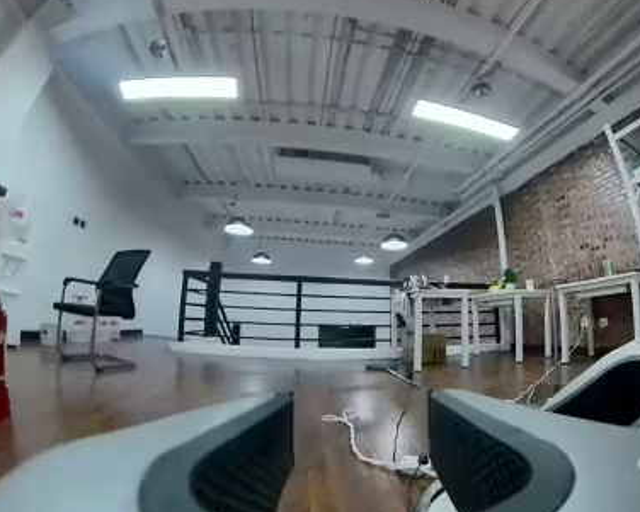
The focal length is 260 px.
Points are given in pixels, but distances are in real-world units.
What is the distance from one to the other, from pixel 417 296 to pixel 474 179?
2.584 meters

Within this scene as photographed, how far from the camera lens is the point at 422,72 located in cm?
228.9

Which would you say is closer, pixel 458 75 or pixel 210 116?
pixel 458 75

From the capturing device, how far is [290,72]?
2516mm

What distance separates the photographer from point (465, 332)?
83.57 inches

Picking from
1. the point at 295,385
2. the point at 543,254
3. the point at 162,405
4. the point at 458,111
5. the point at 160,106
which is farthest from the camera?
the point at 160,106

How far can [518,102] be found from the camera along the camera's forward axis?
2.284 metres

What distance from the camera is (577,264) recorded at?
2.020 metres

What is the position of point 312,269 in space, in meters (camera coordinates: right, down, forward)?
(-0.207, 0.356, 6.757)

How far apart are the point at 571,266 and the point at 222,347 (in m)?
4.164

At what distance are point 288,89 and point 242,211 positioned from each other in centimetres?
389.7

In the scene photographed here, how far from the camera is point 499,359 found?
7.191 feet

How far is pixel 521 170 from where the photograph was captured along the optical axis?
2979 mm

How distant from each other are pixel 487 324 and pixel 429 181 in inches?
107.06

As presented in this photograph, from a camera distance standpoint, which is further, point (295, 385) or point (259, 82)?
point (259, 82)

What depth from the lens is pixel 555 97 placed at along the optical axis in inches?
78.65

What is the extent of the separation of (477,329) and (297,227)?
4.803 metres

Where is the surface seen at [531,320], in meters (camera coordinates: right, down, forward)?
(2.794, 0.853, 2.647)

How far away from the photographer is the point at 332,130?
332.6cm

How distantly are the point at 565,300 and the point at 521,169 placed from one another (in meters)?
2.212

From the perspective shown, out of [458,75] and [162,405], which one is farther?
[458,75]

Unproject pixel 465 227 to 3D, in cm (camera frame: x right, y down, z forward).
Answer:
(277.7, -58.9, 442.7)

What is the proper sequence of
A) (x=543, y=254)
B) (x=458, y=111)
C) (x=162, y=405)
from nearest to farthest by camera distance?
1. (x=162, y=405)
2. (x=458, y=111)
3. (x=543, y=254)
